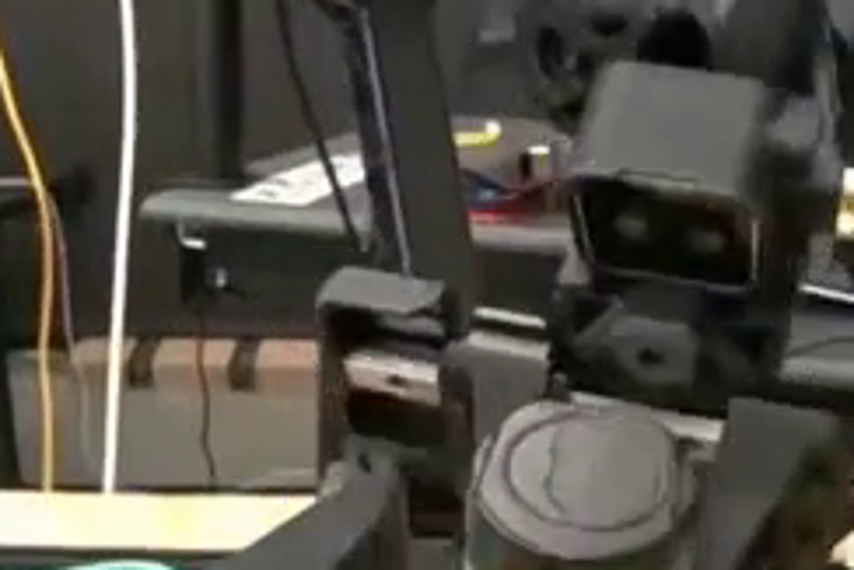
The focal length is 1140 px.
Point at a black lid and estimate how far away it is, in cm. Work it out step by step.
Pixel: (582, 466)
Edge pixels: (470, 513), (683, 525)
Span in the image = sqrt((683 - 470)^2 + (525 - 513)^2) = 213 px
Real span ≈ 3.9 cm
Depth = focal length * real span / span in the image = 1140 * 3.9 / 213 = 20.9 cm
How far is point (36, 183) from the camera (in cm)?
242.1
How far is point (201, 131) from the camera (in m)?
1.04
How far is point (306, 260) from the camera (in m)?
1.01
